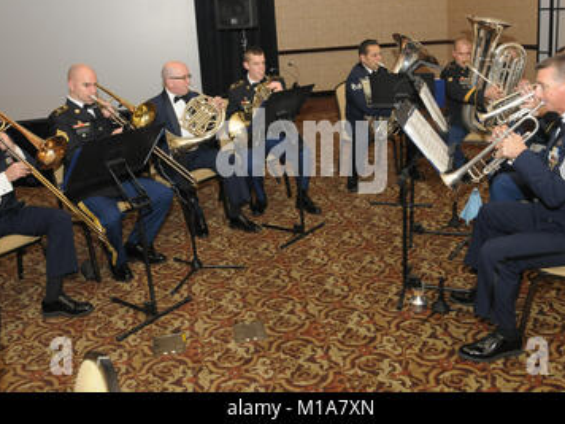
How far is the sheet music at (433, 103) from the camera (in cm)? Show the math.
Endpoints: (416, 79), (447, 132)
True size ≈ 37.2 cm
Size in pixels = √((447 − 416)² + (132 − 79)²) = 61 px
Focal length ≈ 580 px
Distance from the camera = focal length × true size ÷ size in pixels = 580 × 37.2 ÷ 61 = 353.7 cm
